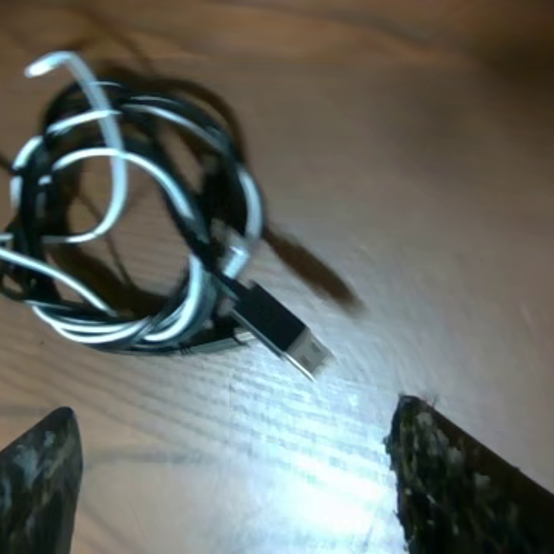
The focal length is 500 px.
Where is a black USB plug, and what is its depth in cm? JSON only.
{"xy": [276, 325], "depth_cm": 18.0}
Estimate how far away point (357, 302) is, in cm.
19.4
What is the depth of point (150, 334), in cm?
21.2
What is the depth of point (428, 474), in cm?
8.2
